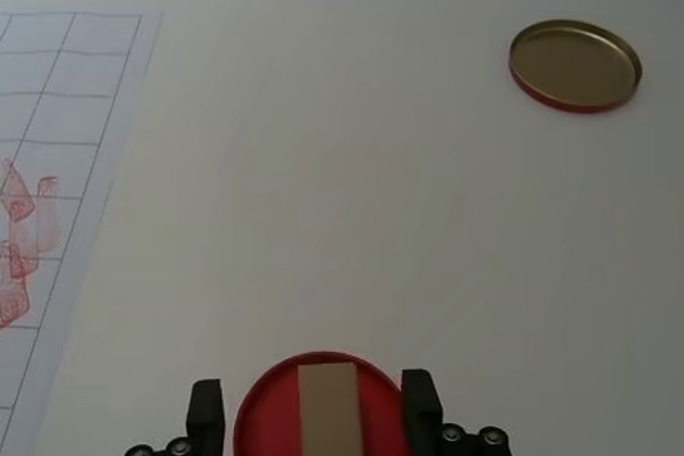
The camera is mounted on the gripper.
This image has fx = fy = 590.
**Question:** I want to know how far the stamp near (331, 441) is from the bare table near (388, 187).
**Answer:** Approx. 123 millimeters.

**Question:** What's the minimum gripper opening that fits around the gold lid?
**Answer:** Approx. 67 millimeters.

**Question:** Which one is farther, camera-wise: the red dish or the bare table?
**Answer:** The bare table.

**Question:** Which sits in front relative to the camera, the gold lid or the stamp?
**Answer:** The stamp.

